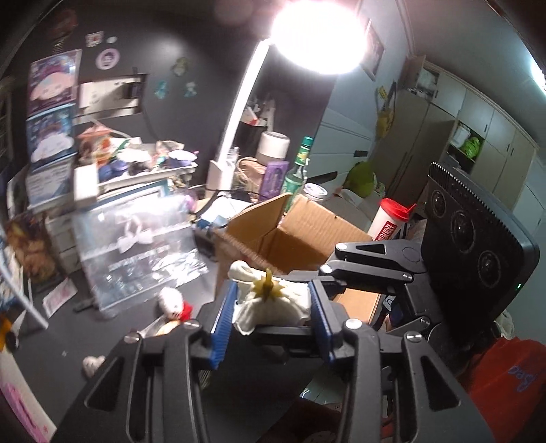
Question: Which one is more distant from the lens: the open brown cardboard box seen at <300, 232> or point <269, 115>?
Answer: point <269, 115>

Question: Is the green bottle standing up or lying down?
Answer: Standing upright

Question: quick check: point <195, 191> or point <113, 219> closer to cam?
Answer: point <113, 219>

Question: Camera-to-point <349, 321> range (cm)? Leave out the unit.
Answer: 7.8

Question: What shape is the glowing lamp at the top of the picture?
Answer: The glowing lamp looks round.

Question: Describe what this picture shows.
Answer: Black robot arms and a gripper holding a crumpled, pale item are seen over a dark, cluttered desk with a cardboard box, a bright lamp, bottles and assorted small items.

Question: What's the camera's distance to point <399, 349> (cm)? Leave out the unit.
Answer: 6.4

